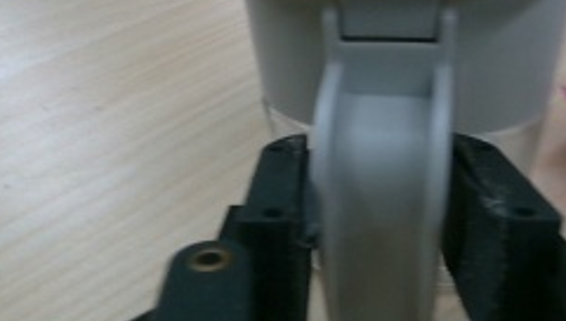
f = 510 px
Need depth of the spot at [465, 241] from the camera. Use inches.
3.3 in
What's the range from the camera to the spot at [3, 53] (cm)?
30.9 cm
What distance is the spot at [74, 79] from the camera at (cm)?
27.7 cm
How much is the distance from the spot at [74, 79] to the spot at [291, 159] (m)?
0.218 m
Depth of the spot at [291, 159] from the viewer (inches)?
3.7 in
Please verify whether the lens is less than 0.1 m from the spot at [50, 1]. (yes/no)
No
